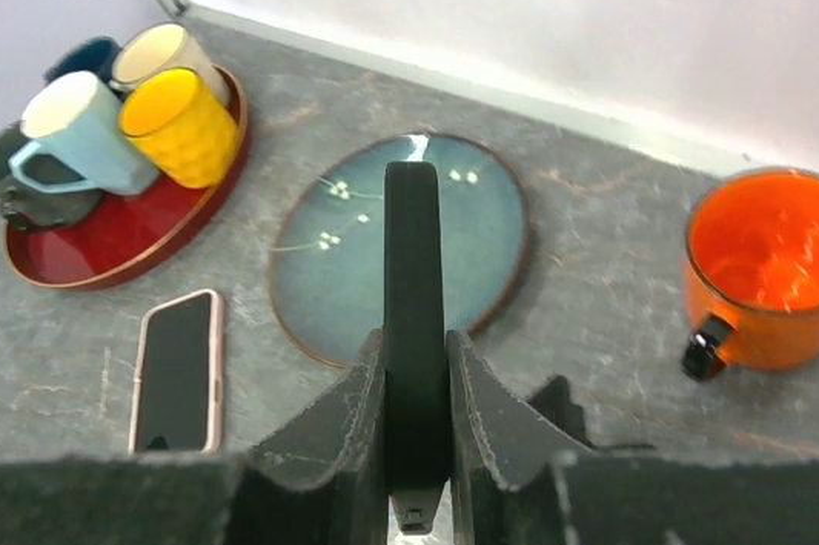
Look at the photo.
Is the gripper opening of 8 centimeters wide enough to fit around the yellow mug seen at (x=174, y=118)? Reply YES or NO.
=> NO
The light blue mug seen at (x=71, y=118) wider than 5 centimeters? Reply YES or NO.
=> YES
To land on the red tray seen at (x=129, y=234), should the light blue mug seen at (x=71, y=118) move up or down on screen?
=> Down
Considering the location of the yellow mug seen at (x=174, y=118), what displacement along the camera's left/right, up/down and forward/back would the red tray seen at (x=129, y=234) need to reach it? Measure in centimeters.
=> Right: 7.7 centimeters; up: 9.9 centimeters; back: 7.4 centimeters
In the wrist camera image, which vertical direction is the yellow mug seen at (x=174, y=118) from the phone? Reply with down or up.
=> Up
